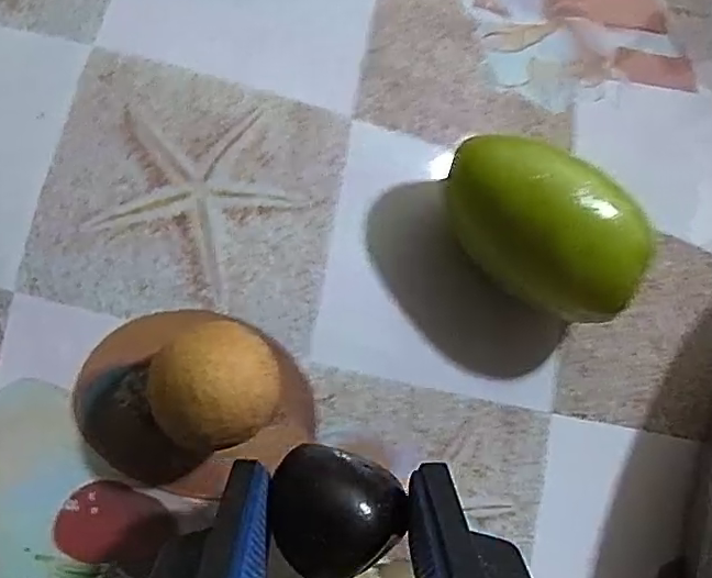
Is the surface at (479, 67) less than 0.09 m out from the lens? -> no
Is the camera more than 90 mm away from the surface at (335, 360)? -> yes
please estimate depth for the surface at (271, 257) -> The depth is 15.3 cm.
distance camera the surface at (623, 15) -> I'd say 20.9 cm.
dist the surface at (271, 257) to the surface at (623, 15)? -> That's roughly 15.3 cm.
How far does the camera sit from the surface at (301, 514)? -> Somewhere near 11.3 cm.
